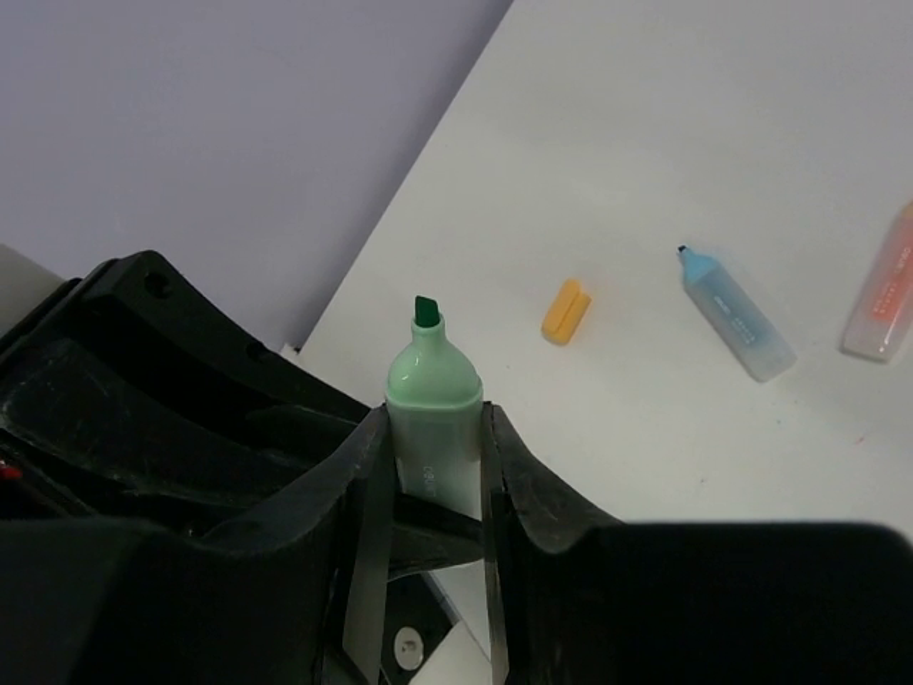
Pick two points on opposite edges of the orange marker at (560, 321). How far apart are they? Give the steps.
Real size ~ 4.5 cm
Edge pixels: (550, 341), (580, 286)
Size in pixels = sqrt((580 - 550)**2 + (341 - 286)**2) = 63 px
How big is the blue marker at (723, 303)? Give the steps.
Real size ~ 10.1 cm
Edge pixels: (679, 247), (780, 373)
Size in pixels = sqrt((780 - 679)**2 + (373 - 247)**2) = 161 px
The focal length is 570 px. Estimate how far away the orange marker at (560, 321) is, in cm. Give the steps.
Depth = focal length * real size / size in pixels = 570 * 4.5 / 63 = 40.7 cm
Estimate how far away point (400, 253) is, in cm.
57.0
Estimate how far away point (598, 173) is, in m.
0.432
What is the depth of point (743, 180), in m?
0.355
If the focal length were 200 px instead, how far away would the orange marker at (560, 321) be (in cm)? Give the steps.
Depth = focal length * real size / size in pixels = 200 * 4.5 / 63 = 14.3 cm
